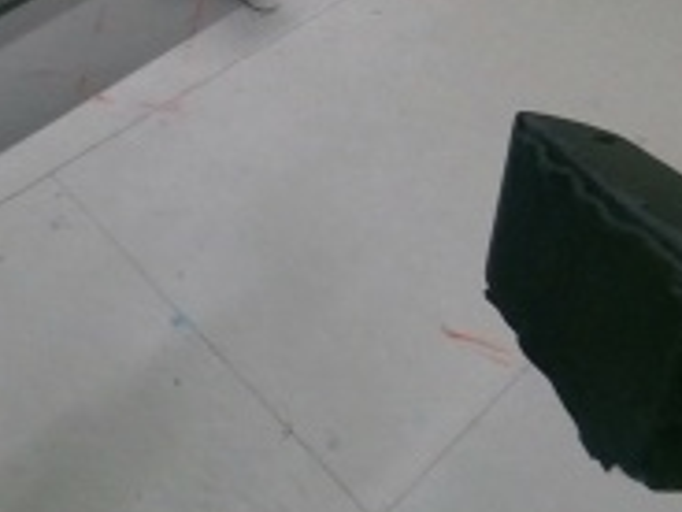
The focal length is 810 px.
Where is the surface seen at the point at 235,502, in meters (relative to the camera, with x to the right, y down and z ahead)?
(-0.018, 0.042, 0.136)

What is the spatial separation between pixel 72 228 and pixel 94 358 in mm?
29

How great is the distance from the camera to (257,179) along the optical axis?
0.172 meters

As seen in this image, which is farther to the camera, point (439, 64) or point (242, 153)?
point (439, 64)

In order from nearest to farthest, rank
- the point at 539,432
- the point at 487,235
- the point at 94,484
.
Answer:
the point at 94,484
the point at 539,432
the point at 487,235

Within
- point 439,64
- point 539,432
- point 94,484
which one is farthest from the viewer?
point 439,64

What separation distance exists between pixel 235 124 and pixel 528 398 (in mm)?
83

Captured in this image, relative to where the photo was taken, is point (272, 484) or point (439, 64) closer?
point (272, 484)

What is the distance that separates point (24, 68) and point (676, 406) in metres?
0.147

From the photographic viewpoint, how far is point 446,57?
0.674ft

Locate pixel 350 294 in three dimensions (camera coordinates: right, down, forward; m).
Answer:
(0.001, 0.008, 0.163)

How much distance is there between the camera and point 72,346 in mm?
142

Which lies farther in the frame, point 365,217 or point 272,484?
point 365,217

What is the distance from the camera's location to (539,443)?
0.156m

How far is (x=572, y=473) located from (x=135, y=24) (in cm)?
13.5

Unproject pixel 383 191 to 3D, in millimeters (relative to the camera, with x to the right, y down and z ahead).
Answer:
(8, -14, 179)

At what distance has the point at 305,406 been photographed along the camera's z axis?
0.148 metres

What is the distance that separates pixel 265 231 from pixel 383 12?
7.6 centimetres

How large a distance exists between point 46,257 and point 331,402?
6.1cm

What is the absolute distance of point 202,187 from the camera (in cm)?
16.8

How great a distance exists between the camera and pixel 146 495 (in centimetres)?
13.2

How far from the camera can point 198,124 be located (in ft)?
0.579

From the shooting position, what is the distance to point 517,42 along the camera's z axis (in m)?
0.214
